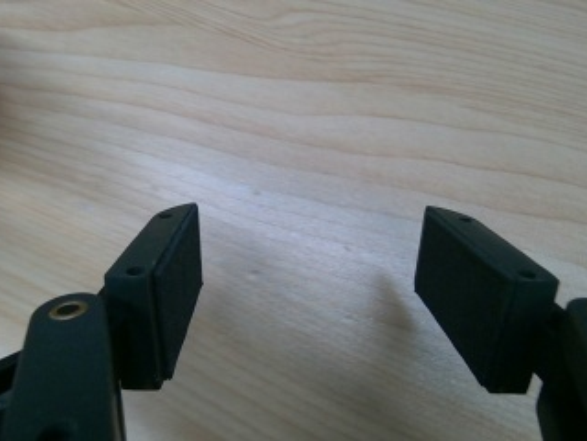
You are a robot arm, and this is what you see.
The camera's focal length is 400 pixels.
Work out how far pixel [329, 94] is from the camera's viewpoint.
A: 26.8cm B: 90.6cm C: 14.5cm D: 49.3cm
C

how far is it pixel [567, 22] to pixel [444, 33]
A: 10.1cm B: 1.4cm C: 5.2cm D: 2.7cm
C

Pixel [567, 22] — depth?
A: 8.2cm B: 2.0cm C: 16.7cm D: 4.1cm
C

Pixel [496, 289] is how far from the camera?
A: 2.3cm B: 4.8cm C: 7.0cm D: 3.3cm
C

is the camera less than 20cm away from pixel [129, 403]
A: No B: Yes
B

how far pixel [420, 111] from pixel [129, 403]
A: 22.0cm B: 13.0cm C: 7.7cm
B

